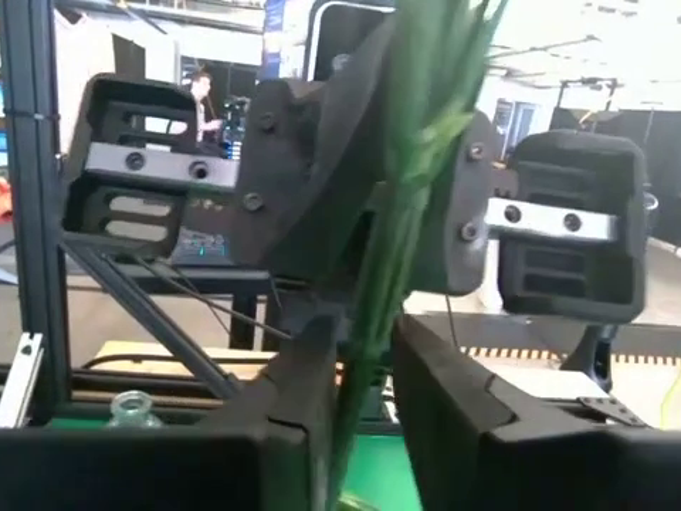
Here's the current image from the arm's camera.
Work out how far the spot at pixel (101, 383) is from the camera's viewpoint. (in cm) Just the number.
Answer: 54.1
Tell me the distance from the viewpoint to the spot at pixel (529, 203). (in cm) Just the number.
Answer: 15.7
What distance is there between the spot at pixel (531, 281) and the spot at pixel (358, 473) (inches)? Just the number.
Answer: 15.7
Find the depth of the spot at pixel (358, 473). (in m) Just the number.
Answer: 0.489
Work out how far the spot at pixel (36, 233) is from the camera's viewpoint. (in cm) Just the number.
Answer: 43.2
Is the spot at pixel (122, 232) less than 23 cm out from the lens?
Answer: Yep
